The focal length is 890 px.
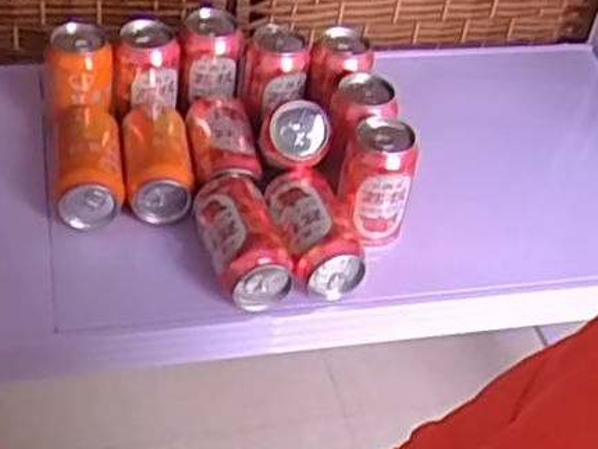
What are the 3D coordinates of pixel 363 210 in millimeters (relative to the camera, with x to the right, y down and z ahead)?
(58, -13, 819)

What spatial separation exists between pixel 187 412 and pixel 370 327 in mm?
573

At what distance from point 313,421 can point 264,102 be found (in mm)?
638

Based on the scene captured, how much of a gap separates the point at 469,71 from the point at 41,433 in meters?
0.767

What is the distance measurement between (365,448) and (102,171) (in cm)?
78.8

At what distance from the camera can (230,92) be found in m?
0.938

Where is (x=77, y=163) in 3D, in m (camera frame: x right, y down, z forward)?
(-0.199, -0.055, 0.786)

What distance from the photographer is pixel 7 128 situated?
3.038 feet

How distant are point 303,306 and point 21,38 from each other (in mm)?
525

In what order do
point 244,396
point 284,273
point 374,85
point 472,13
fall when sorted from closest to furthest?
point 284,273 < point 374,85 < point 472,13 < point 244,396

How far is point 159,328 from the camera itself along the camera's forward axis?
2.488ft

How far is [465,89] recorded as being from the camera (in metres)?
1.182

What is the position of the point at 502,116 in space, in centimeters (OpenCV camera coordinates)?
(27.1, -14.5, 120.7)

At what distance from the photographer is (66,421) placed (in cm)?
125.3

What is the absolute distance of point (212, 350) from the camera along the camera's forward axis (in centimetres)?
78.5

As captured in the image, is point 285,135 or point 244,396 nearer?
point 285,135

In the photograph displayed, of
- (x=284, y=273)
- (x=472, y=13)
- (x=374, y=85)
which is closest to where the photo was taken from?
(x=284, y=273)

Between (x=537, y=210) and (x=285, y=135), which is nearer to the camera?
(x=285, y=135)

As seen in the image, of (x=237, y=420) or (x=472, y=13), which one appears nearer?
(x=472, y=13)

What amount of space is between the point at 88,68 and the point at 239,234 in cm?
23.9

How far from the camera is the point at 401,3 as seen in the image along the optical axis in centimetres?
116.1

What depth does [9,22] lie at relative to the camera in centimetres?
103.5

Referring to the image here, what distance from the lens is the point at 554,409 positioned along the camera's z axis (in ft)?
0.868
